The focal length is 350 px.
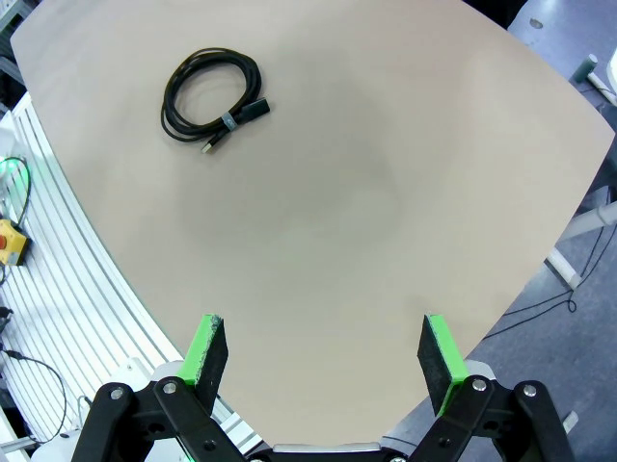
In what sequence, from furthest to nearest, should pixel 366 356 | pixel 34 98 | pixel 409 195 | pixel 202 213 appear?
pixel 34 98
pixel 202 213
pixel 409 195
pixel 366 356

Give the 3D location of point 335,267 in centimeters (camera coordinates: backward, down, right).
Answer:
(-35.7, 3.1, 2.6)

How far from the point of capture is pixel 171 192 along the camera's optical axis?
1.304ft

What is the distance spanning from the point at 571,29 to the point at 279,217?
208.7cm

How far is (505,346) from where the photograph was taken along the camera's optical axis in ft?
3.653

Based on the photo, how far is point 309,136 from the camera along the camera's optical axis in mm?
386

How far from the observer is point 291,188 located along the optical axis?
378 mm

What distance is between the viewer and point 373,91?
1.265 ft

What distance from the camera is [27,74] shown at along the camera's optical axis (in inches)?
20.01

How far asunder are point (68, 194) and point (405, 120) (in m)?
0.648

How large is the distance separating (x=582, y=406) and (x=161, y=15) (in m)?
1.844

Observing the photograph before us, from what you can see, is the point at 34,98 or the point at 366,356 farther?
the point at 34,98

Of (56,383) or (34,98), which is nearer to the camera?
(34,98)

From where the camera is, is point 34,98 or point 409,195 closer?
point 409,195

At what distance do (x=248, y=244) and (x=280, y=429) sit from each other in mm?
205

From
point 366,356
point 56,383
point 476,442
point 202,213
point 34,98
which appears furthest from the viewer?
point 476,442

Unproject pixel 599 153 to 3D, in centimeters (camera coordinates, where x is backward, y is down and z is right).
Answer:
(-33.5, -11.0, 38.2)

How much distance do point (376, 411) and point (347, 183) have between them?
0.245 metres

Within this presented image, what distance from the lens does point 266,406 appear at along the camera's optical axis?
1.116 ft

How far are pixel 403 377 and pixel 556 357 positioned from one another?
1192mm

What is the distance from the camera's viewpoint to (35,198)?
616mm

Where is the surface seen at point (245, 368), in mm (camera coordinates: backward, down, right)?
(-350, 140, -68)

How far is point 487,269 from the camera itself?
335mm
